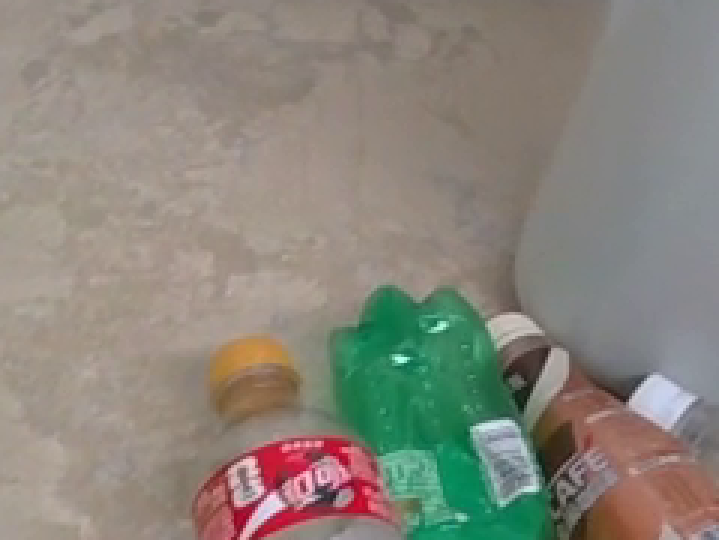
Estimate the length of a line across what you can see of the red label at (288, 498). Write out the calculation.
Actual size ≈ 5.7 cm
Endpoints: (196, 527), (380, 470)
Size in pixels = √((380 - 196)² + (527 - 470)²) = 193 px
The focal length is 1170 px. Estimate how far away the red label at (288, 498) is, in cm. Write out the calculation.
Depth = focal length · actual size / size in pixels = 1170 · 5.7 / 193 = 34.6 cm
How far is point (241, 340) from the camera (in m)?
0.400
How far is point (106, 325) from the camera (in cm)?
44.3
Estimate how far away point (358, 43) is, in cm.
65.1
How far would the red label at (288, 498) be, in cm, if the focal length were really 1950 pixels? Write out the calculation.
Depth = focal length · actual size / size in pixels = 1950 · 5.7 / 193 = 57.6 cm
